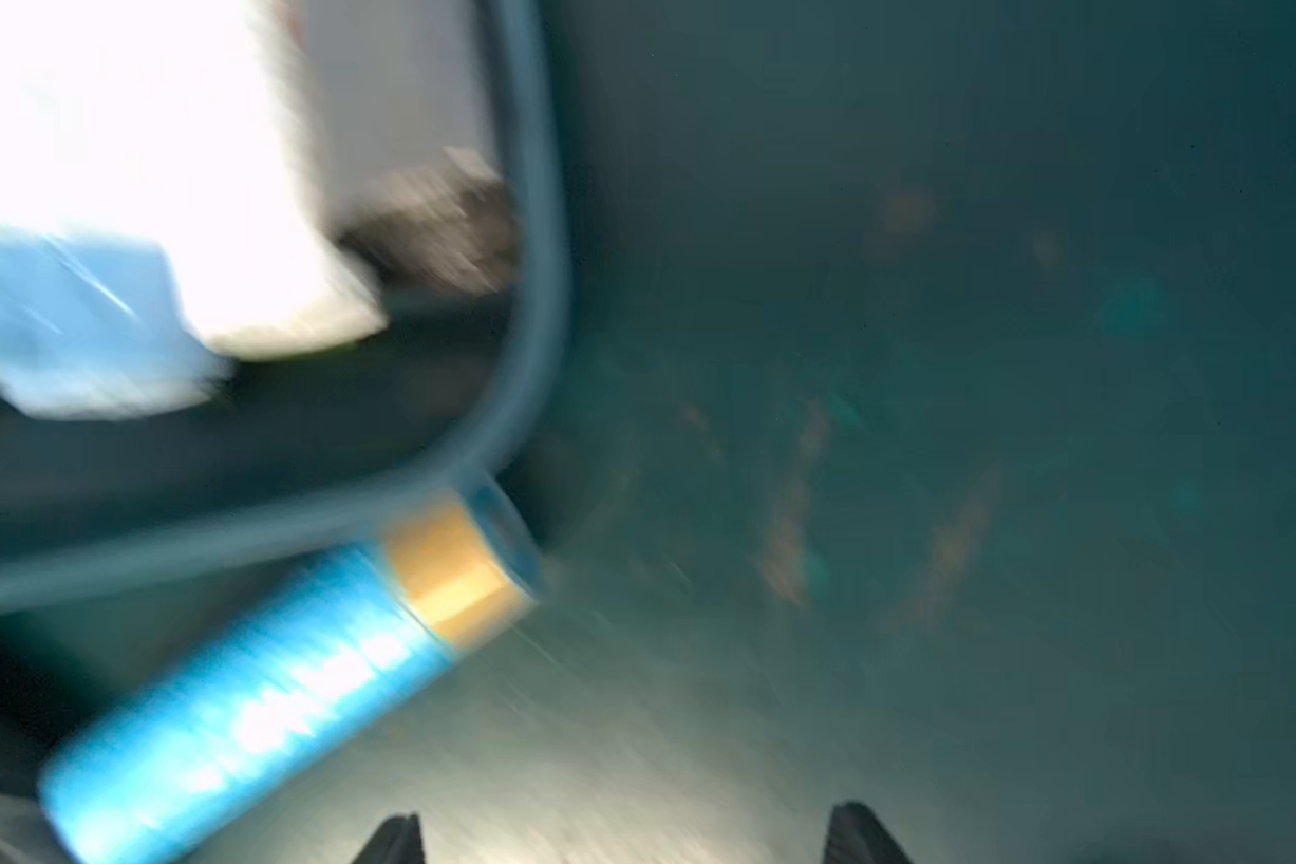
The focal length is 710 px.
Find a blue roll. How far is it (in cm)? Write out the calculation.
Pixel: (379, 615)
Edge pixels: (61, 839), (517, 518)
Size in pixels = √((517 − 61)² + (839 − 518)²) = 558 px
True size ≈ 15.6 cm
Distance from the camera = focal length × true size / size in pixels = 710 × 15.6 / 558 = 19.8 cm
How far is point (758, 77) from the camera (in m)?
0.219
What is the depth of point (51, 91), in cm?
15.9
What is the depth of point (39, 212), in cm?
15.9
